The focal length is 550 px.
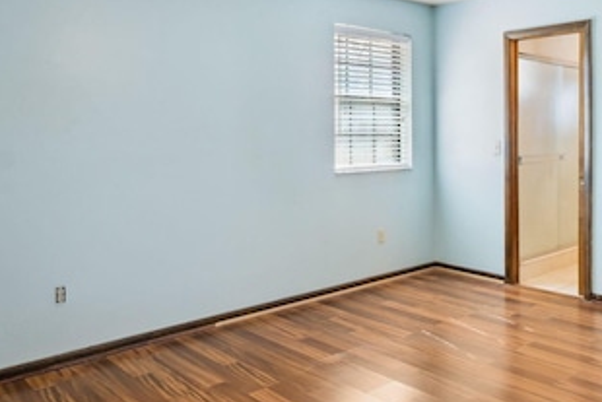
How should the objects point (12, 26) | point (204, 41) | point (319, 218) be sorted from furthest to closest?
point (319, 218), point (204, 41), point (12, 26)

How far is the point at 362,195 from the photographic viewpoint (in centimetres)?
481

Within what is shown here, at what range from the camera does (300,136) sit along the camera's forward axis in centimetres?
436

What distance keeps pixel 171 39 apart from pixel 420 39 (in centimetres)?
251

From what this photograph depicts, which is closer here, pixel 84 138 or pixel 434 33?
pixel 84 138

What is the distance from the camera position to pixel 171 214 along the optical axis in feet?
12.5

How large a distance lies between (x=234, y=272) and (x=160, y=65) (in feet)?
5.08

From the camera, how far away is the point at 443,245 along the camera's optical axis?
540 centimetres

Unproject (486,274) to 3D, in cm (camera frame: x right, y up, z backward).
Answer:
(172, -66, -500)

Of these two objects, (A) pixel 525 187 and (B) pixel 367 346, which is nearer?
(B) pixel 367 346

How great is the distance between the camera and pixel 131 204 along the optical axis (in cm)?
365

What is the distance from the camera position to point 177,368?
3.41m

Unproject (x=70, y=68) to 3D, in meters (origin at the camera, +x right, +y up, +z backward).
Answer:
(-1.33, 0.80, -3.36)

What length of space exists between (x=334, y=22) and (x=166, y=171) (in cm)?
187

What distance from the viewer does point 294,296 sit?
450 cm

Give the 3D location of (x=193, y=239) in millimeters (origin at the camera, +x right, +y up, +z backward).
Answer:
(-705, -236, -3924)

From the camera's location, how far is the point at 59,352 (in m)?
3.51

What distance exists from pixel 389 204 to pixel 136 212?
228 centimetres

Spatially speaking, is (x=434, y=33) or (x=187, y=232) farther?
(x=434, y=33)

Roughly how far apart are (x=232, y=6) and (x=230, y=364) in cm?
238

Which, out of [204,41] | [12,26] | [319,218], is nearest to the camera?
[12,26]

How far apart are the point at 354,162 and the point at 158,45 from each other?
196 centimetres

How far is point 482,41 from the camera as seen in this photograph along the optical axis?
4753 mm
